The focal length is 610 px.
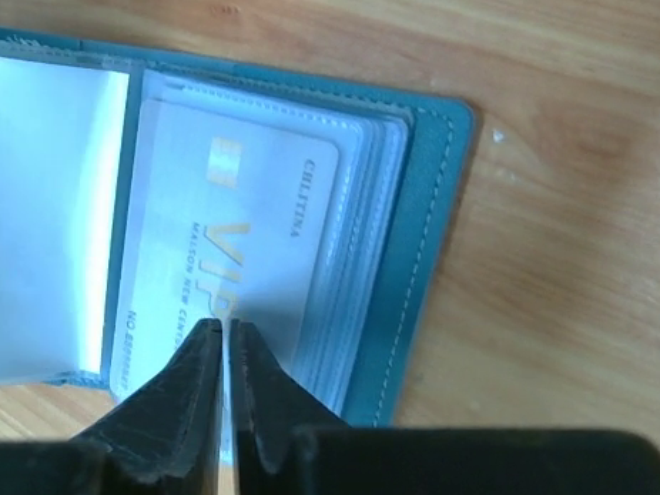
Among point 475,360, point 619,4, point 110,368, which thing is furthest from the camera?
point 110,368

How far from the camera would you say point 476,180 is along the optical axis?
13.9 cm

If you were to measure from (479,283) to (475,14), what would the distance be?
0.06 meters

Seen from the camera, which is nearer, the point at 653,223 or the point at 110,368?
the point at 653,223

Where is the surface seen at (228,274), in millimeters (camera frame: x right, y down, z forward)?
(-25, 7, 146)

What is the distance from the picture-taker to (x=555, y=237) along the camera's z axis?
136mm

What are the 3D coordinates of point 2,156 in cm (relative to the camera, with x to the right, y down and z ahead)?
(-8.5, -2.4, 14.8)

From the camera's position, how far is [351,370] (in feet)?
0.49

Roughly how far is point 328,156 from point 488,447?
10.5 centimetres

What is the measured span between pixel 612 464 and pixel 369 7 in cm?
12.2

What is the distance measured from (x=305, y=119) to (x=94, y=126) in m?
0.06

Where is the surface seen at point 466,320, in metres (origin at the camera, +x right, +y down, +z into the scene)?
(0.030, 0.017, 0.146)

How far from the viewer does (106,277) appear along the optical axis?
16.3 cm

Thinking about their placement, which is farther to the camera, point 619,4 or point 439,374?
point 439,374

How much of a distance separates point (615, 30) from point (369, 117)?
47 millimetres

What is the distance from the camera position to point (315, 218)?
13.9cm

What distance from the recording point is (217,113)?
0.14 metres

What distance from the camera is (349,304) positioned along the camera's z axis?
0.15 metres

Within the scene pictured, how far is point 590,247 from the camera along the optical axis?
0.13 m

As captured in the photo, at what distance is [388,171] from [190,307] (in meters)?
0.06

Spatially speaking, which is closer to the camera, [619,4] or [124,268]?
[619,4]

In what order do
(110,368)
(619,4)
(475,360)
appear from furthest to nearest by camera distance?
(110,368)
(475,360)
(619,4)

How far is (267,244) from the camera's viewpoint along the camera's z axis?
0.14m
